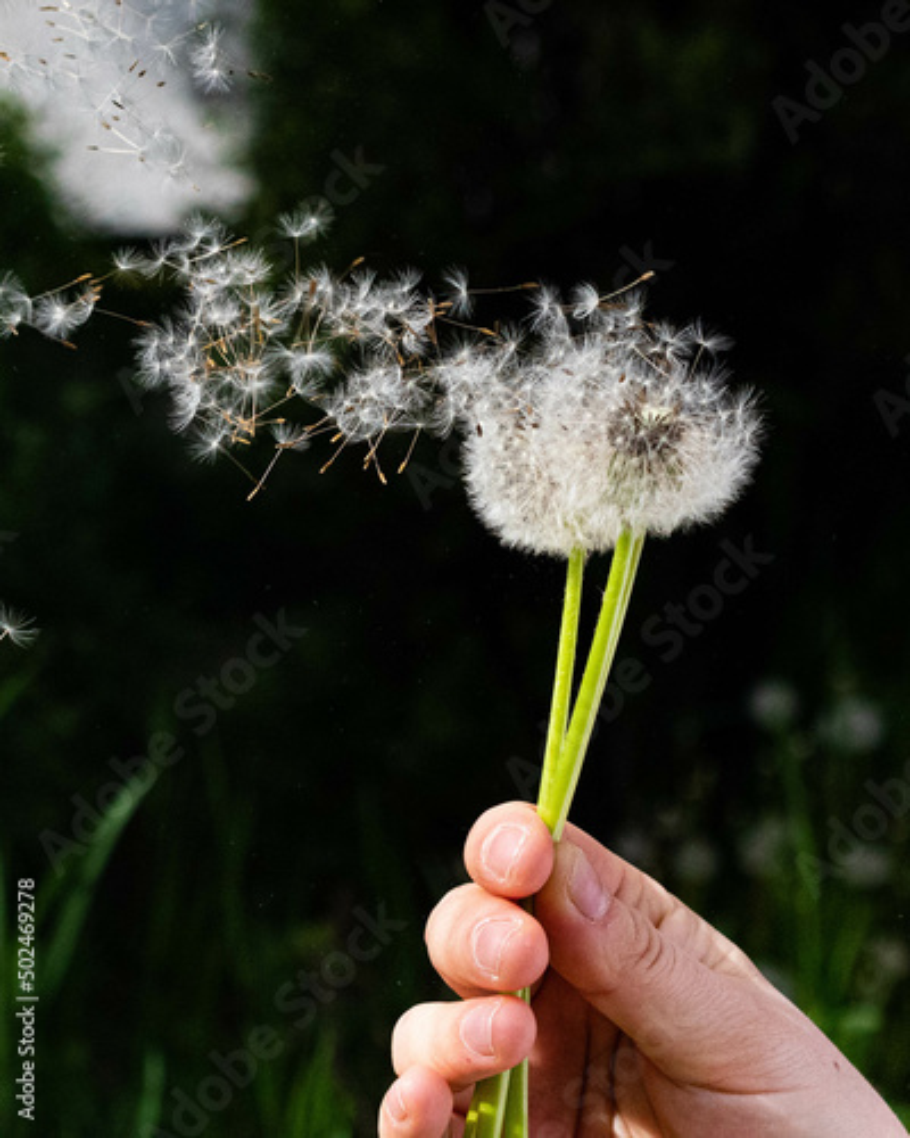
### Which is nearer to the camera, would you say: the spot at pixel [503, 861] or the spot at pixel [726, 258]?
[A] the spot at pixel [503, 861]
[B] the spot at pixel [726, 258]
[A] the spot at pixel [503, 861]

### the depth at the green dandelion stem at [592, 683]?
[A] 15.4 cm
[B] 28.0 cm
[B] 28.0 cm

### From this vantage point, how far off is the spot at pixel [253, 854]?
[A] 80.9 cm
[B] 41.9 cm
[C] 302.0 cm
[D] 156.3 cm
[B] 41.9 cm

